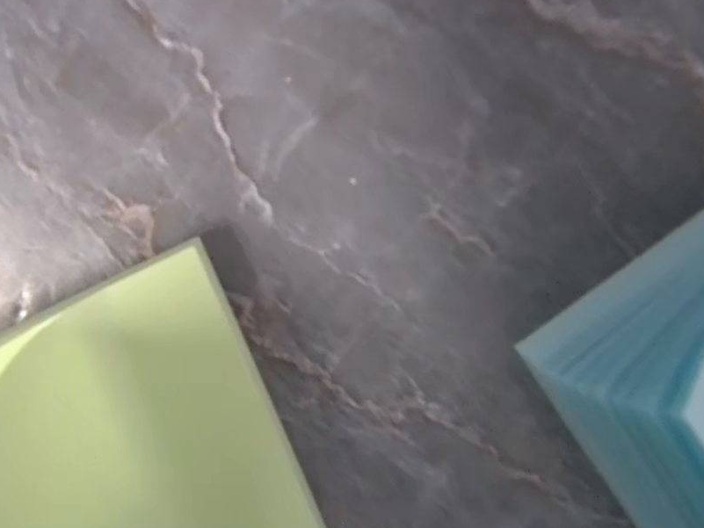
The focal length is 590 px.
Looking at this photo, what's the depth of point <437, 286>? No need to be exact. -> 12 cm.
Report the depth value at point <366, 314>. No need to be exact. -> 11 cm.
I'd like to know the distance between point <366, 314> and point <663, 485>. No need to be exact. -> 5 cm.
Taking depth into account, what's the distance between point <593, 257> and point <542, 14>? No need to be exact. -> 4 cm.
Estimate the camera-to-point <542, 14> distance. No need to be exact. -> 11 cm.
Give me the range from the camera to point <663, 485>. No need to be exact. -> 11 cm.
